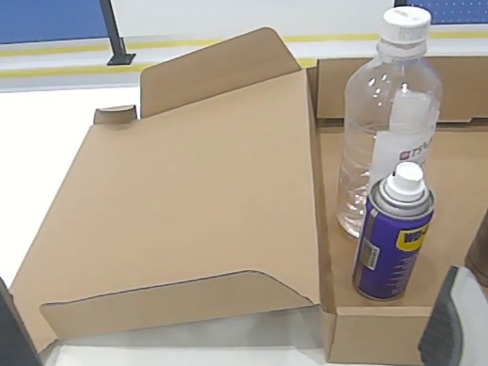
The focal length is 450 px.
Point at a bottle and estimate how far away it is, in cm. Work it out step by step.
Position in the image: (391, 100)
Opposite edges: (345, 118), (434, 125)
Size in the image = √((434 − 345)² + (125 − 118)²) = 89 px
Actual size ≈ 6.1 cm
Distance from the camera = focal length × actual size / size in the image = 450 × 6.1 / 89 = 30.8 cm
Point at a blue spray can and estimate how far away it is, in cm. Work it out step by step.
Position in the image: (400, 206)
Opposite edges: (363, 223), (424, 238)
Size in the image = √((424 − 363)² + (238 − 223)²) = 63 px
Actual size ≈ 4.1 cm
Distance from the camera = focal length × actual size / size in the image = 450 × 4.1 / 63 = 29.3 cm
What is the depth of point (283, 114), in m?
0.437
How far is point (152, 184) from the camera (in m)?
0.444
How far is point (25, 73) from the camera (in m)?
2.549
